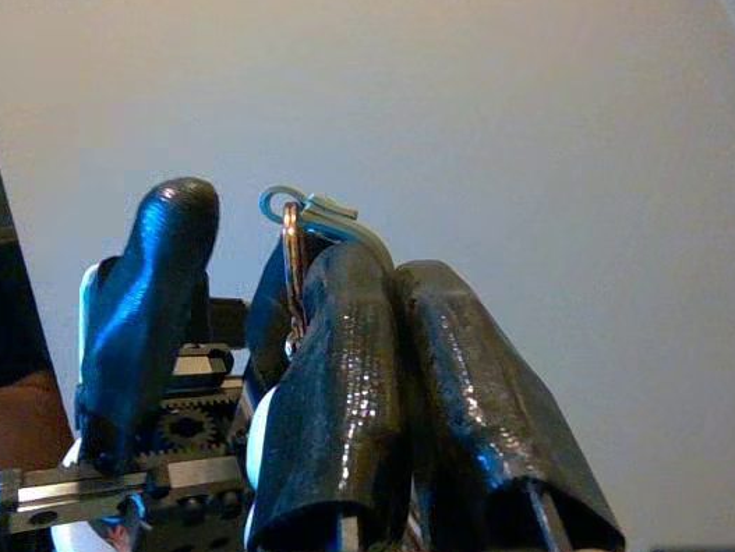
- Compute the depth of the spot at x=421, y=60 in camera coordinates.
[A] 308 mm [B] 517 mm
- [B] 517 mm
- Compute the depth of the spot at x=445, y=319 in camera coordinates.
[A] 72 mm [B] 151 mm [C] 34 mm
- [A] 72 mm
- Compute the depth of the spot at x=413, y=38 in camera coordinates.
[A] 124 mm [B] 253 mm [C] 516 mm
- [C] 516 mm
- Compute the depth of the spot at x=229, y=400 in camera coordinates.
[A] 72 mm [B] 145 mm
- [B] 145 mm
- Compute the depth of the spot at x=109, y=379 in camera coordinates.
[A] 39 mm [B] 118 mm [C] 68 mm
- [B] 118 mm
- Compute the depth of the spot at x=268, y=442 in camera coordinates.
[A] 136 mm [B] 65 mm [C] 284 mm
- [B] 65 mm
